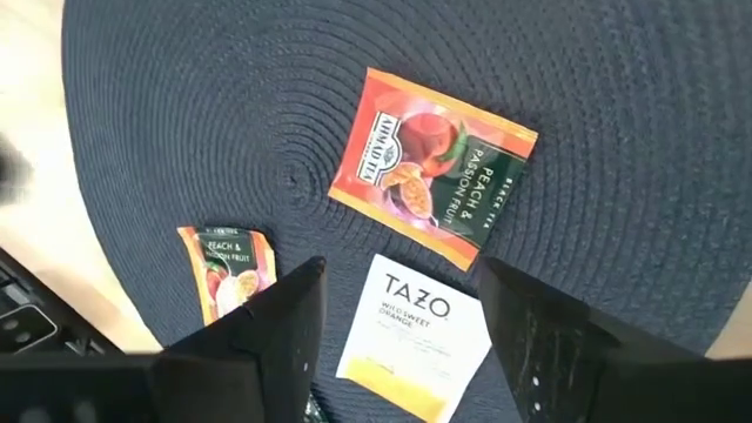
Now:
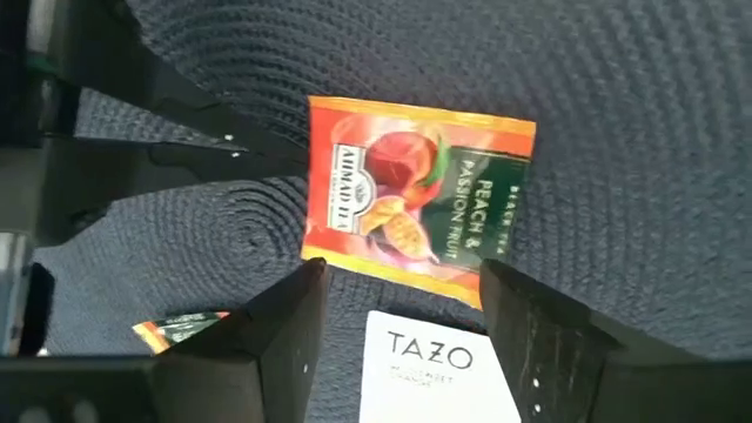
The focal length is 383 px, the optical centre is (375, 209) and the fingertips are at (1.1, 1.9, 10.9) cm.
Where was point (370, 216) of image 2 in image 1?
[391, 175]
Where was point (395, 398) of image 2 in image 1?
[381, 332]
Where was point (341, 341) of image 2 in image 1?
[347, 275]
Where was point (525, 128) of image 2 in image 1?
[529, 136]
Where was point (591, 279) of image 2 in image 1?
[558, 263]
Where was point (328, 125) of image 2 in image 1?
[377, 94]
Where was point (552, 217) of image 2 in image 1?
[538, 208]
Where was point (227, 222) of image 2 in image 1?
[276, 158]
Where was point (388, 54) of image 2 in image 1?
[439, 49]
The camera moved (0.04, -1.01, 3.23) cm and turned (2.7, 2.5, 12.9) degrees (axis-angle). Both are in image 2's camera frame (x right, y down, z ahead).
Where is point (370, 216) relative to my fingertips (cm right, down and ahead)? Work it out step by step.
Match in image 1: (391, 175)
Lens distortion: small
Corrected for the turn = (391, 175) rotated by (-2.7, -2.5, -12.9) degrees = (368, 192)
Disparity in y = 192 - 216 = -24 px
Pixels from centre = 192 - 209 = -17 px
Depth = (focal length * move down - pixels from centre * move ahead) / disparity = (383 * (-1.01) - (-17) * 3.23) / (-24) = (-386.83 - (-54.91)) / (-24) = -331.92 / (-24) = 13.8 cm
Right of the camera = (x - centre x) * depth / focal length = (370 - 375) * 13.8 / 383 = -0.2 cm
Down from the camera = (y - centre y) * depth / focal length = (216 - 209) * 13.8 / 383 = 0.3 cm
Offset = (right, down, depth) - fingertips = (-0.2, 0.3, 13.8) - (1.1, 1.9, 10.9) = (-1.3, -1.6, 2.9) cm
Between the fingers? no
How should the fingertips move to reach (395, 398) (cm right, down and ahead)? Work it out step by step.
Match in image 1: (381, 332)
Lens distortion: small
Corrected for the turn = (381, 332) rotated by (-2.7, -2.5, -12.9) degrees = (394, 349)
Disparity in y = 349 - 398 = -49 px
Pixels from centre = 349 - 209 = 140 px
Depth = (focal length * move down - pixels from centre * move ahead) / disparity = (383 * (-1.01) - 140 * 3.23) / (-49) = (-386.83 - 452.2) / (-49) = -839.03 / (-49) = 17.1 cm
Right of the camera = (x - centre x) * depth / focal length = (395 - 375) * 17.1 / 383 = 0.9 cm
Down from the camera = (y - centre y) * depth / focal length = (398 - 209) * 17.1 / 383 = 8.4 cm
Offset = (right, down, depth) - fingertips = (0.9, 8.4, 17.1) - (1.1, 1.9, 10.9) = (-0.2, 6.5, 6.2) cm
Between the fingers? no
